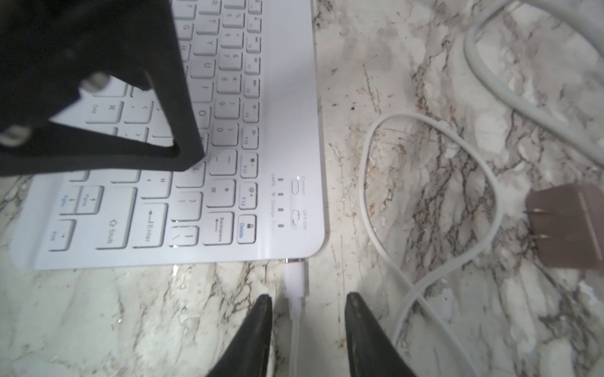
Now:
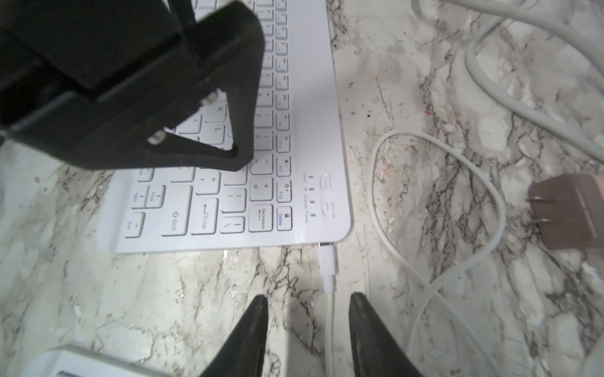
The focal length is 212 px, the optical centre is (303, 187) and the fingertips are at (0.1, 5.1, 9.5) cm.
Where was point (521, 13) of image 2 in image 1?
out of view
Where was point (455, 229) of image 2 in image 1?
[444, 242]
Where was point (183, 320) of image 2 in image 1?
[119, 351]
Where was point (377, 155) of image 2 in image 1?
[359, 154]
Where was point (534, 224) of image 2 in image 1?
[531, 239]
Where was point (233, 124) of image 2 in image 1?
[167, 116]
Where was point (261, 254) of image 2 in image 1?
[219, 270]
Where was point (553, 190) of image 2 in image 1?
[553, 201]
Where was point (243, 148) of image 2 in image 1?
[185, 145]
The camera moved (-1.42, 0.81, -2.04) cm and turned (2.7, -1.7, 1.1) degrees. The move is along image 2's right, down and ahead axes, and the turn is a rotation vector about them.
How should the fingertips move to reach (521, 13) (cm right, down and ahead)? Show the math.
Same point in image 1: out of view, so can't triangulate
Depth by eye ≈ 15.7 cm
Right of the camera ≈ 16.3 cm
Down from the camera ≈ -12.1 cm
From the fingertips = (right, down, depth) - fingertips = (16.3, -12.1, 15.7) - (0.1, 5.1, 9.5) = (16.2, -17.2, 6.2) cm
Between the fingers? no
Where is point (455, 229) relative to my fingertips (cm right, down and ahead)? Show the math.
Same point in image 1: (444, 242)
Lens distortion: small
Corrected for the turn = (444, 242) rotated by (-2.7, 1.7, -1.1) degrees = (456, 251)
Disparity in y = 251 - 229 = 22 px
Pixels from centre = 251 - 187 = 64 px
Depth = (focal length * move down - pixels from centre * move ahead) / disparity = (212 * 0.81 - 64 * (-2.04)) / 22 = (171.72 - (-130.56)) / 22 = 302.28 / 22 = 13.7 cm
Right of the camera = (x - centre x) * depth / focal length = (455 - 303) * 13.7 / 212 = 9.8 cm
Down from the camera = (y - centre y) * depth / focal length = (229 - 187) * 13.7 / 212 = 2.7 cm
From the fingertips = (right, down, depth) - fingertips = (9.8, 2.7, 13.7) - (0.1, 5.1, 9.5) = (9.7, -2.4, 4.2) cm
Between the fingers? no
